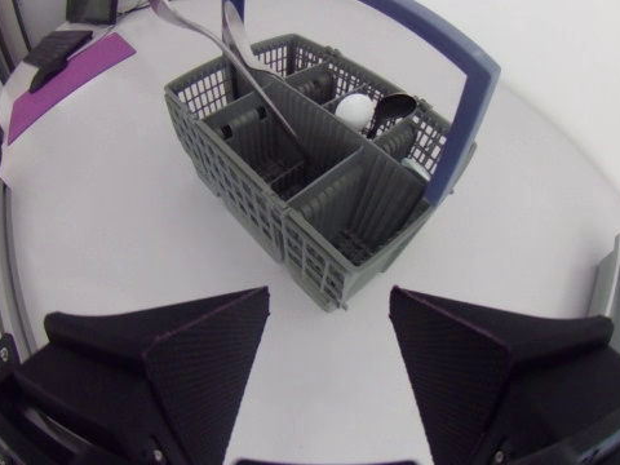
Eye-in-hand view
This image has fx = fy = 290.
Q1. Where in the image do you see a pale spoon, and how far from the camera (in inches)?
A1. [351, 111], 7 in

